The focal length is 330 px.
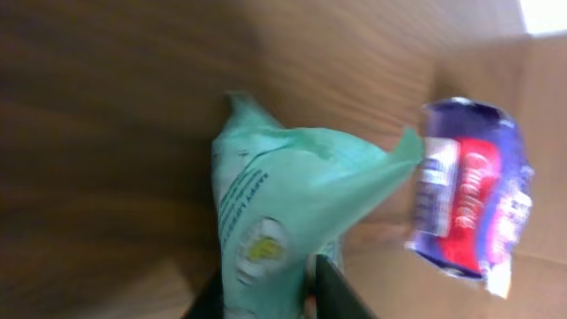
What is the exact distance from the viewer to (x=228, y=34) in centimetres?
11.5

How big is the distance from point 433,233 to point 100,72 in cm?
24.8

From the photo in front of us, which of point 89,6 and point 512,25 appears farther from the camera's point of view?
point 512,25

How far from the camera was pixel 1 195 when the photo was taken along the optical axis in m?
0.07

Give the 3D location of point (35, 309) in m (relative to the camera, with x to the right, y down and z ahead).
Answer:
(-0.062, 0.038, 0.078)

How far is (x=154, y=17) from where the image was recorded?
0.311 feet

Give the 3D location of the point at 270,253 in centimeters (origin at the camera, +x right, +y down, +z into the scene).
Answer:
(-0.3, 2.2, 7.7)

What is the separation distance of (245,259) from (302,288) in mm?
19

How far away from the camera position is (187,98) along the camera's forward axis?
105mm

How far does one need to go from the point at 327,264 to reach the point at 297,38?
0.10 meters

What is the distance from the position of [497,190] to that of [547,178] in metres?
0.47

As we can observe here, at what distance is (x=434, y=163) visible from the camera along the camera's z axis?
0.26 m

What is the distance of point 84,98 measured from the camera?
0.08 meters

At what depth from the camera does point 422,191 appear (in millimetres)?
262

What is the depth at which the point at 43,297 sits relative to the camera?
0.259 feet

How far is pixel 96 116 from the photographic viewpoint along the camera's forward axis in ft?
0.28

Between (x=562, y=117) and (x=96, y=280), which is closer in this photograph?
(x=96, y=280)

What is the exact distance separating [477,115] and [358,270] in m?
0.14

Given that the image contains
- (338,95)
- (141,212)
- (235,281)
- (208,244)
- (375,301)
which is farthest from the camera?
(375,301)

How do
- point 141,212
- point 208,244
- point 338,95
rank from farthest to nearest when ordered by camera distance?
point 338,95
point 208,244
point 141,212

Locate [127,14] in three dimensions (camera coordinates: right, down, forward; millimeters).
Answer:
(-43, -40, 89)

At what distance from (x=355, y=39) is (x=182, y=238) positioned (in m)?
0.14

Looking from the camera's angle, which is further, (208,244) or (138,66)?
(208,244)
